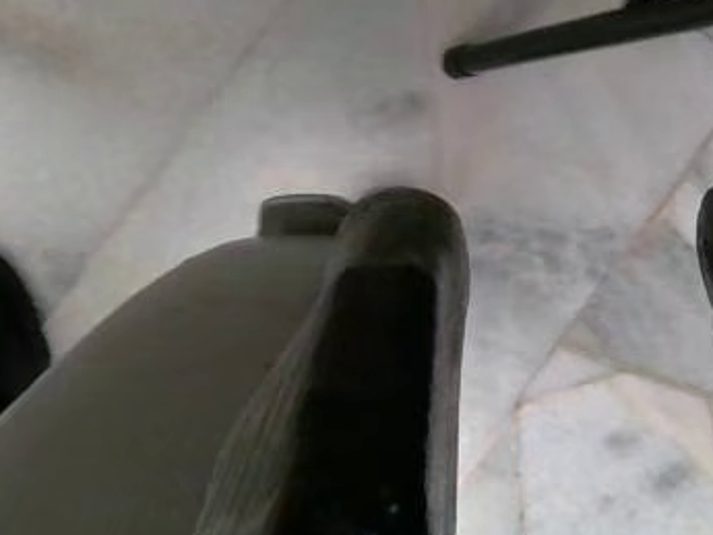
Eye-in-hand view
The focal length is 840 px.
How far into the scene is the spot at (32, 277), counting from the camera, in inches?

26.0 inches

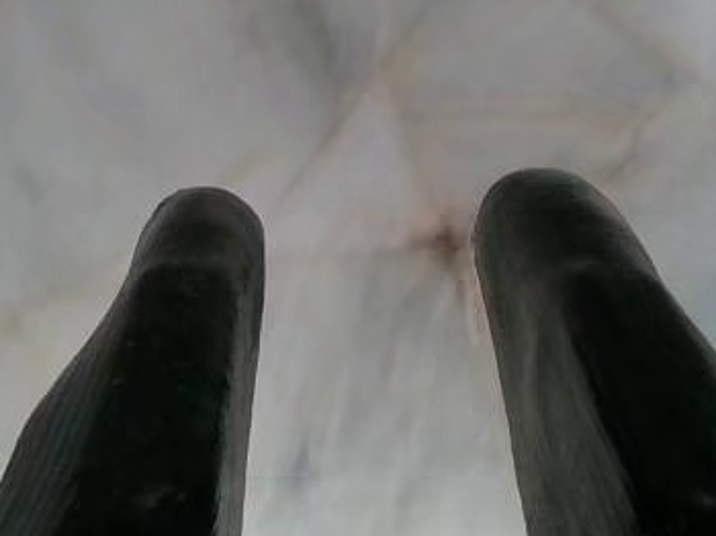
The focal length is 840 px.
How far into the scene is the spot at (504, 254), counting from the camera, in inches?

3.7 inches

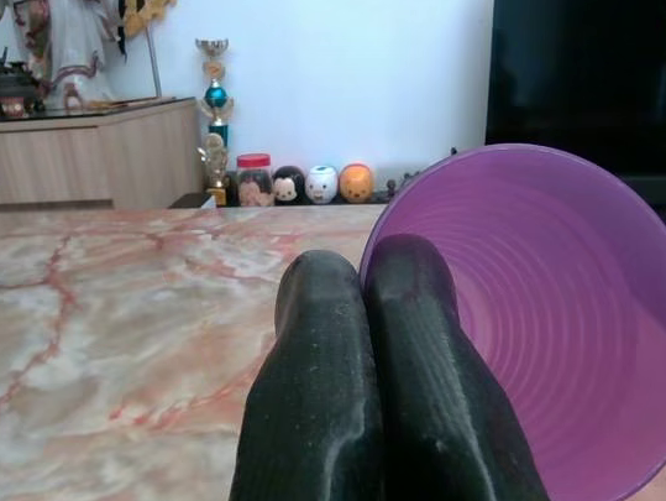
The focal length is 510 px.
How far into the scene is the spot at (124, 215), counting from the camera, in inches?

35.4 inches

